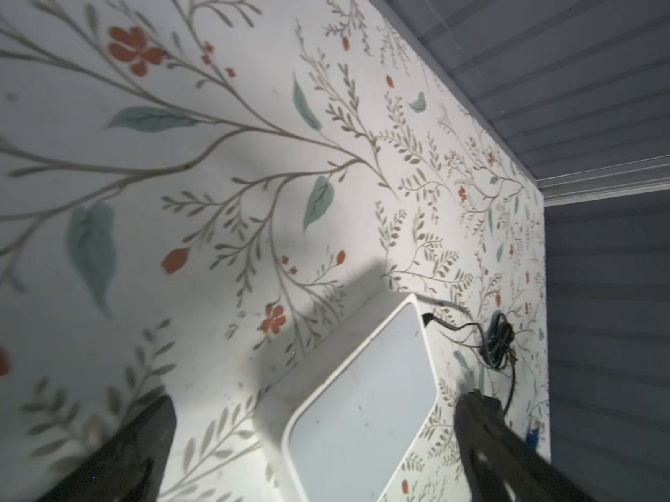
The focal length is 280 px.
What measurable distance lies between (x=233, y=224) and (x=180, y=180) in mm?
25

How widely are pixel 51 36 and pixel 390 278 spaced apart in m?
0.180

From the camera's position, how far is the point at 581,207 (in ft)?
1.750

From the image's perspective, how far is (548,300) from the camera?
544mm

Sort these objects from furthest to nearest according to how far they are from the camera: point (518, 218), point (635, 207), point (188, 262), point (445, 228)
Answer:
point (635, 207), point (518, 218), point (445, 228), point (188, 262)

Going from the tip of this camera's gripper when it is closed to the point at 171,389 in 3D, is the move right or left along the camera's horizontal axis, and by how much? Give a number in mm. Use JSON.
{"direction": "left", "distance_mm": 49}

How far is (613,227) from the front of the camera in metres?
0.501

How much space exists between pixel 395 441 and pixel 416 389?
1.11 inches

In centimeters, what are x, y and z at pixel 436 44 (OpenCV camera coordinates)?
(9.5, -18.4, 27.6)

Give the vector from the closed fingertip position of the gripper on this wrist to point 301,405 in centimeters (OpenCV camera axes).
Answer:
(-0.5, 0.5, 1.5)

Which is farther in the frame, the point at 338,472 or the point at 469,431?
the point at 338,472

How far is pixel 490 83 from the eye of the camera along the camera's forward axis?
324mm

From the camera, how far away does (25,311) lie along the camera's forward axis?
70mm

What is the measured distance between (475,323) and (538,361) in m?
0.224

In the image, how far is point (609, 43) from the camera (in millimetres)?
272

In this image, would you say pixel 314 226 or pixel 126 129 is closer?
pixel 126 129

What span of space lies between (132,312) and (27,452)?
0.131 feet

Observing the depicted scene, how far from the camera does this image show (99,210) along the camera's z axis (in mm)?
83

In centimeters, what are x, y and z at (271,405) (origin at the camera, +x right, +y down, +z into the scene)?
(-2.6, 5.9, 11.3)

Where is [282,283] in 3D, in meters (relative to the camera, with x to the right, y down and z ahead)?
(-0.025, 0.014, 0.129)

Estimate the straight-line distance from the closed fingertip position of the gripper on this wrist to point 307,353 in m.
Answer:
0.045

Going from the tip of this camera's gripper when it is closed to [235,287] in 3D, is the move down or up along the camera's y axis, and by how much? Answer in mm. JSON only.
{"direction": "up", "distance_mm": 37}

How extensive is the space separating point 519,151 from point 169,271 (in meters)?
0.518

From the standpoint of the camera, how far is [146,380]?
3.52 inches

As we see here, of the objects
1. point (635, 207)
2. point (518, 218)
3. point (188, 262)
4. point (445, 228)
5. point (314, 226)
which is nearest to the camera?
point (188, 262)

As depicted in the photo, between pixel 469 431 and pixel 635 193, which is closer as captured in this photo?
pixel 469 431

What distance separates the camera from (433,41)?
27.4cm
